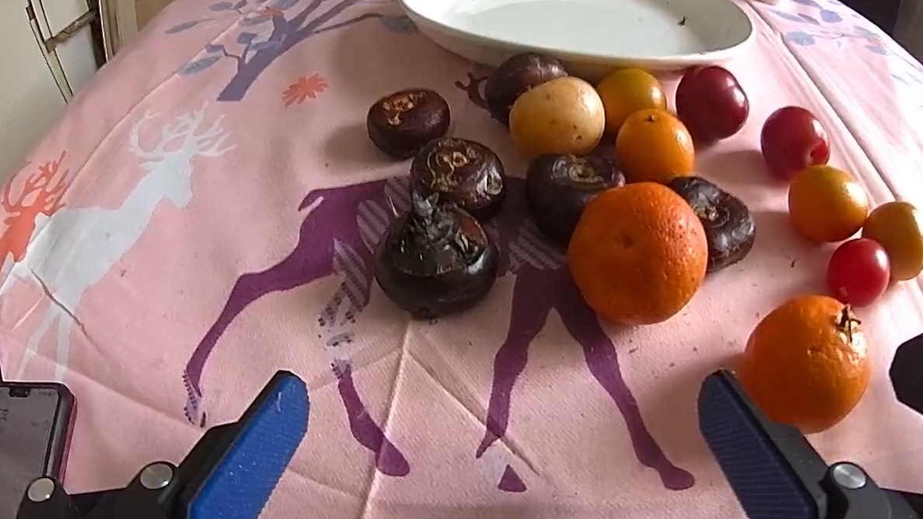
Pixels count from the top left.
Would the left-right distance between the pale yellow fruit at pixel (x=557, y=116) and the cherry tomato at pixel (x=859, y=269) start shrinking if the pale yellow fruit at pixel (x=557, y=116) rolled toward the left of the picture? -> no
Setting something down next to the pale yellow fruit at pixel (x=557, y=116) but not between the pale yellow fruit at pixel (x=557, y=116) and the cherry tomato at pixel (x=859, y=269), which side of the pale yellow fruit at pixel (x=557, y=116) should it go, right or left? -> left
